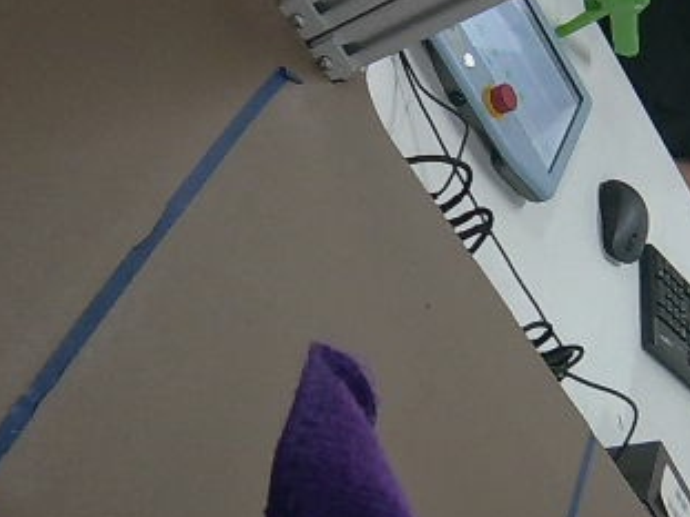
[request] Is pixel <72, 342> set back farther from the camera than pixel <384, 189>? Write 1 for yes and 0 for no.
[reply] 0
[request] Quick one: pixel <333, 309> nearer the lens than pixel <520, 222>? Write 1 for yes and 0 for no.
[reply] 1
[request] From where this photo was taken, how far away is pixel <61, 134>, in millimetres? Leave out the unit.
[reply] 488
